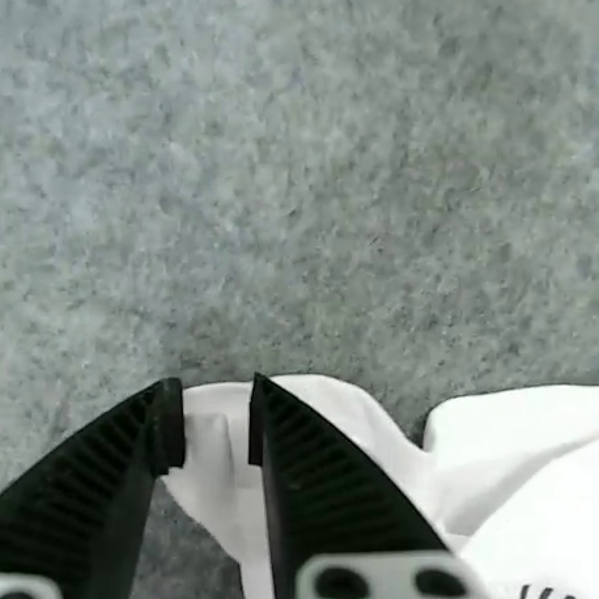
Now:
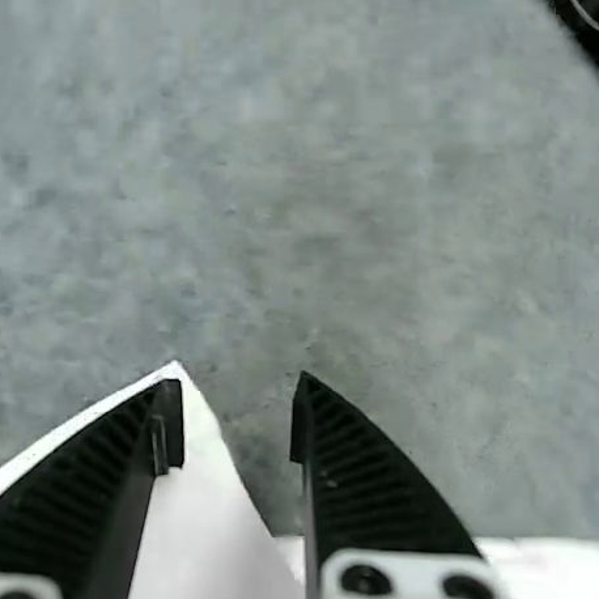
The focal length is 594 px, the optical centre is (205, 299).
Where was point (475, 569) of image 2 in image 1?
on the gripper
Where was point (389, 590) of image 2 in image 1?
on the gripper
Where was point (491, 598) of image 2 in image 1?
on the gripper
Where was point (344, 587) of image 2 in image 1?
on the gripper
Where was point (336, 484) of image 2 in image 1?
on the gripper
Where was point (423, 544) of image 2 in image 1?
on the gripper
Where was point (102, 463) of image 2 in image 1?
on the gripper
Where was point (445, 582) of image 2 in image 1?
on the gripper
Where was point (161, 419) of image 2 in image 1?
on the gripper
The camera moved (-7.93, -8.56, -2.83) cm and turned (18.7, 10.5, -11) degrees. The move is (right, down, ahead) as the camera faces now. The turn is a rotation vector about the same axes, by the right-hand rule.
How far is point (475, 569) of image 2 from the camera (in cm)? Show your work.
In image 1: it moves with the camera, so can't triangulate
Estimated depth ≈ 7.6 cm
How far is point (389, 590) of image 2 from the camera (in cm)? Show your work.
In image 1: it moves with the camera, so can't triangulate
Estimated depth ≈ 7.3 cm
